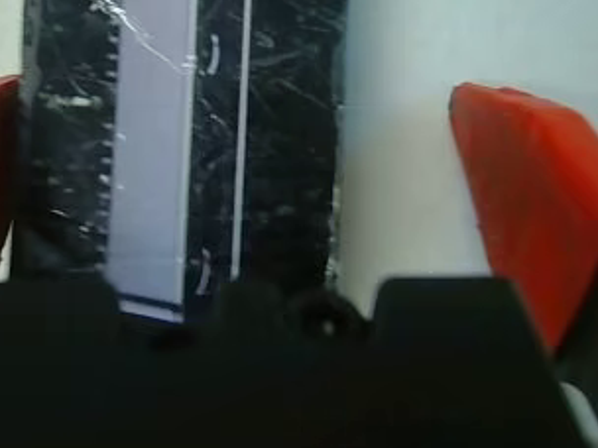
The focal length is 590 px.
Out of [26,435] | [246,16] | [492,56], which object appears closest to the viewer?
[26,435]

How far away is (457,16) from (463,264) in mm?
57

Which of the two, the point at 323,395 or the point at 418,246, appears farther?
the point at 418,246

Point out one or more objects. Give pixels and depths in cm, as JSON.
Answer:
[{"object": "lid", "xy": [189, 28], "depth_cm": 10.0}]

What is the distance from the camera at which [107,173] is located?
10.3 centimetres

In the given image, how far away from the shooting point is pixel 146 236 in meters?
0.104

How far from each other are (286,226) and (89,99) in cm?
4.2

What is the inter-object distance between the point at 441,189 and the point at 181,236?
6.5 cm

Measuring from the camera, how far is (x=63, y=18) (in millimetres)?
100

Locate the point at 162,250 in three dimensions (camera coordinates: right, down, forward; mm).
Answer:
(-24, 5, 104)

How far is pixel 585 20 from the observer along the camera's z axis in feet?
0.455

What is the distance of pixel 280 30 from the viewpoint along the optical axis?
0.101 m

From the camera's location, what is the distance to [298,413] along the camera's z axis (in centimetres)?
5.2

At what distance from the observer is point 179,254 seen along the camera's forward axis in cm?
10.5

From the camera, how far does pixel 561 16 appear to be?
0.453 feet

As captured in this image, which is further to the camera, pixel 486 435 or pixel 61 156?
pixel 61 156

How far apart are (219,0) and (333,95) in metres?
0.026

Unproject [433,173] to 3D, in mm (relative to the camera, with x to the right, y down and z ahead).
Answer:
(31, -12, 139)
